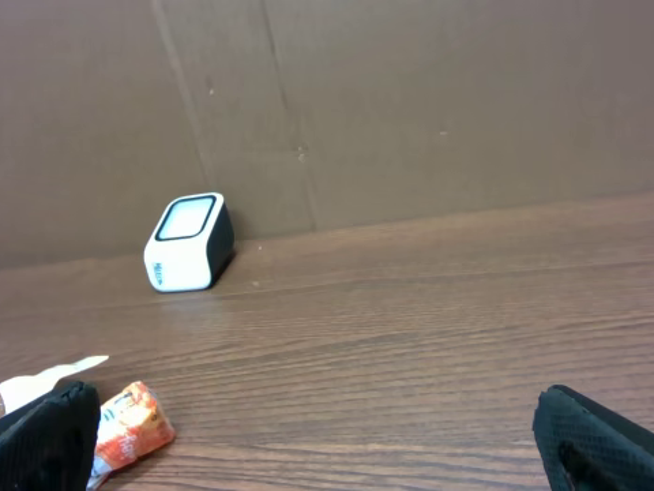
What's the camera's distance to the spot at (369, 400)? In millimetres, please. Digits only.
342
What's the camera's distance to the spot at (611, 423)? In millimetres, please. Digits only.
75
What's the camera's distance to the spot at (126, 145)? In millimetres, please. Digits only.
662
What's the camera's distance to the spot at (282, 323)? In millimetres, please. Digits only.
460
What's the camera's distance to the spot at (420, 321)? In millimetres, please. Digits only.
418
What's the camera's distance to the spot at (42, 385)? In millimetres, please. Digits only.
358
